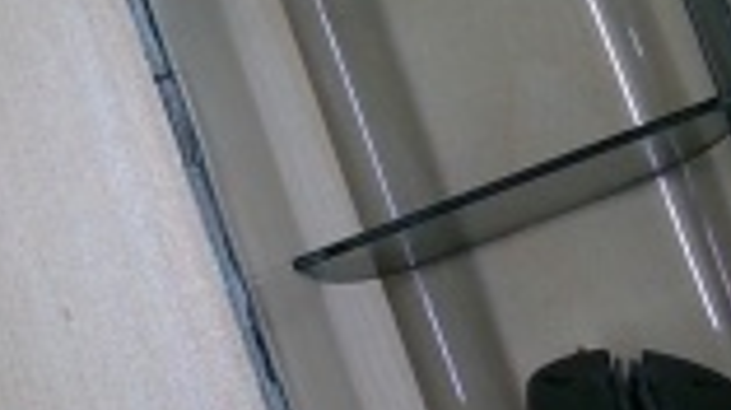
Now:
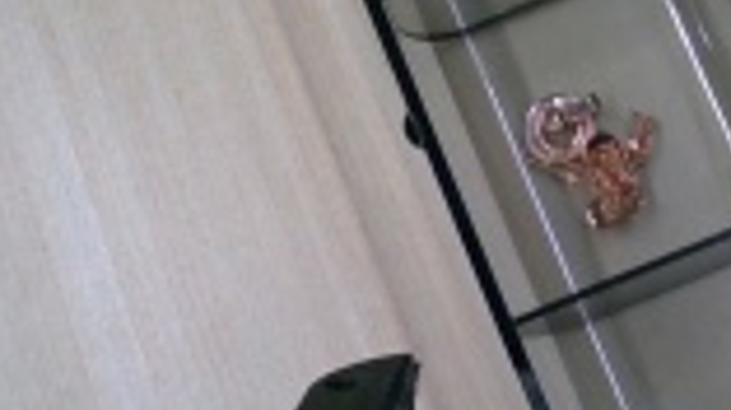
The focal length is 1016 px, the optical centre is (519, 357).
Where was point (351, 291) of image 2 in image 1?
out of view
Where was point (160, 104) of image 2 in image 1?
[43, 333]
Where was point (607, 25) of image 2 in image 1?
[607, 259]
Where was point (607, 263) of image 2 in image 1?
out of view
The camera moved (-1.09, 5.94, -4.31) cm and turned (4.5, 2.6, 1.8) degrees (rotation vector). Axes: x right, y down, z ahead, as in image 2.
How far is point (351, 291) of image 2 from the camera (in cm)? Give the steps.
In image 1: out of view, so can't triangulate
Depth ≈ 18.9 cm
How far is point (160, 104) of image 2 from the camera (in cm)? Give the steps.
In image 1: (43, 333)
Lens distortion: small
With the camera's turn undone = (43, 333) rotated by (-4.5, -2.6, -1.8) degrees = (-15, 429)
Parallax in y = 429 − 104 = 325 px
Pixels from centre = 429 − 357 = 72 px
Depth = (focal length × move down − pixels from centre × move ahead) ÷ parallax = (1016 × 5.94 − 72 × (-4.31)) ÷ 325 = (6035.04 − (-310.32)) ÷ 325 = 6345.36 ÷ 325 = 19.5 cm
